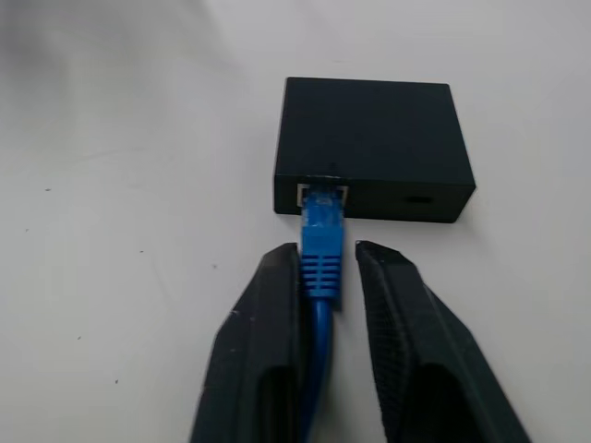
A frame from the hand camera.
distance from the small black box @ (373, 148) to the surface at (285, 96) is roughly 0.033 m
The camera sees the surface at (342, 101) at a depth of 0.115 m.
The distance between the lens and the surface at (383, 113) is 0.113 m.
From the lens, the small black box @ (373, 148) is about 0.106 m away.
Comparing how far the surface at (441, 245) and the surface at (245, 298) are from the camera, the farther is the surface at (441, 245).
